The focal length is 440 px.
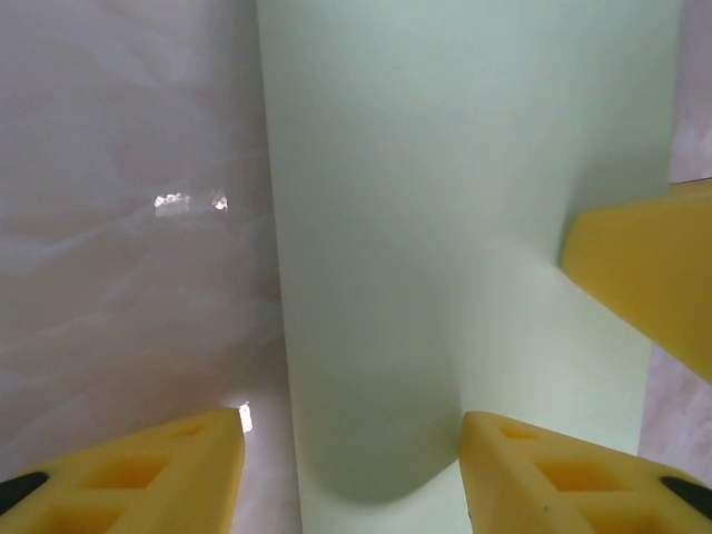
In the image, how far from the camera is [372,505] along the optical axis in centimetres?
11.0

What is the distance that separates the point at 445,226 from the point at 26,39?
83mm

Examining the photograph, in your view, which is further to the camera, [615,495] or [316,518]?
[316,518]

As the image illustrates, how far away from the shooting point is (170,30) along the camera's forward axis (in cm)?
7.8

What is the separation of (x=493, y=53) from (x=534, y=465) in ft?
0.272

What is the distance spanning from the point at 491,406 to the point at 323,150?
0.255 ft

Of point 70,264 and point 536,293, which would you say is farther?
point 536,293

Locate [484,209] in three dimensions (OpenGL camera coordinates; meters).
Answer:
(0.032, 0.014, -0.103)

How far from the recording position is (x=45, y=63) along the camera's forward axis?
0.070 m

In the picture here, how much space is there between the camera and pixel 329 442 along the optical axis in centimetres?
10.6

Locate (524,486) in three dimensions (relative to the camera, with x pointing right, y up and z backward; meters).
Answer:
(0.025, -0.031, -0.062)

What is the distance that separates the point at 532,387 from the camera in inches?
4.69

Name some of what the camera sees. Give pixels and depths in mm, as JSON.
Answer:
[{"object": "bare marbled table", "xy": [122, 289], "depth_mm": 82}]

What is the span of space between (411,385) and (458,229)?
0.126ft

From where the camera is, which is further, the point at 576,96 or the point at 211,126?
the point at 576,96

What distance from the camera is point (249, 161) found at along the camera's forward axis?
0.297ft

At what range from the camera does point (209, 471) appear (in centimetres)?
7.3

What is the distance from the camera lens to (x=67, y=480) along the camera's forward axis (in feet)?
0.203
